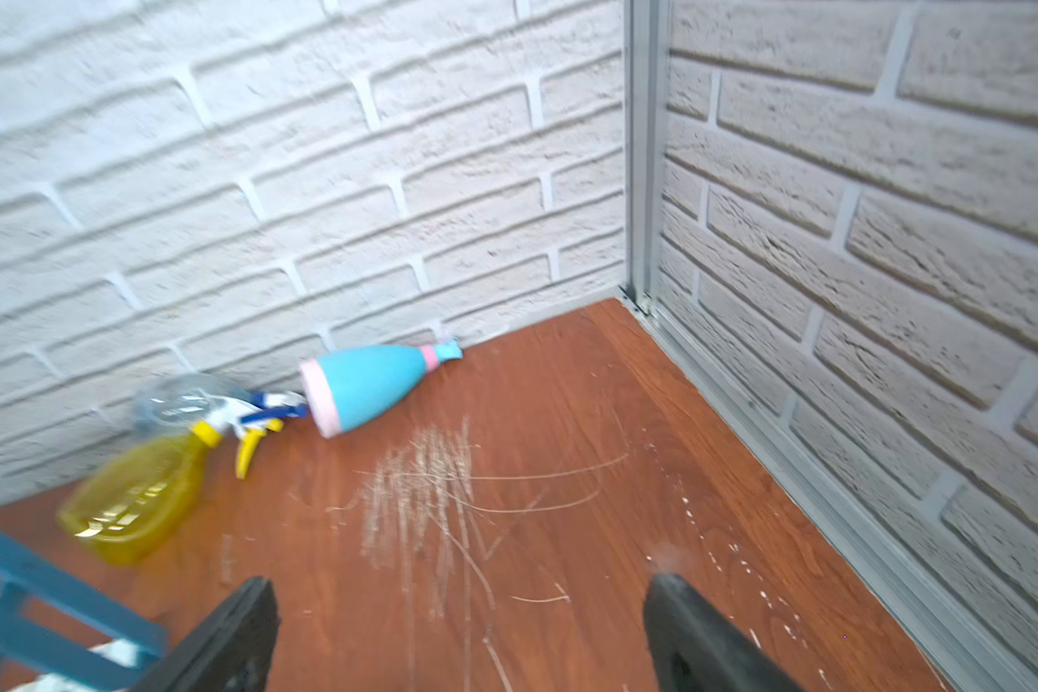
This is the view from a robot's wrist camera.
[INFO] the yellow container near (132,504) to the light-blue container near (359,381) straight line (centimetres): 24.8
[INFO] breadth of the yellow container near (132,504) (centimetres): 9.1
